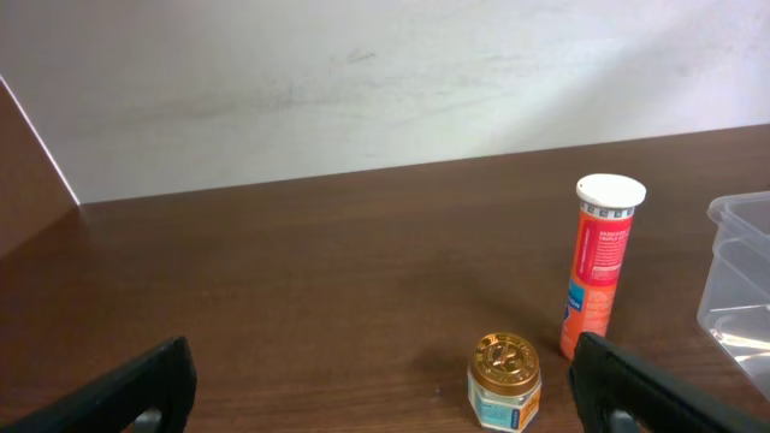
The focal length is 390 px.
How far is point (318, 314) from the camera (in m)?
0.358
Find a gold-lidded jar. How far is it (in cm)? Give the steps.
Location: (504, 384)
Opposite edges: (468, 382), (540, 382)
Apparent size = 540 - 468 = 72 px
True size ≈ 4.1 cm
Distance from the camera = focal length · true size / apparent size = 390 · 4.1 / 72 = 22.2 cm
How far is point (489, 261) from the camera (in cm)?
39.2
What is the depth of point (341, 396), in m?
0.280
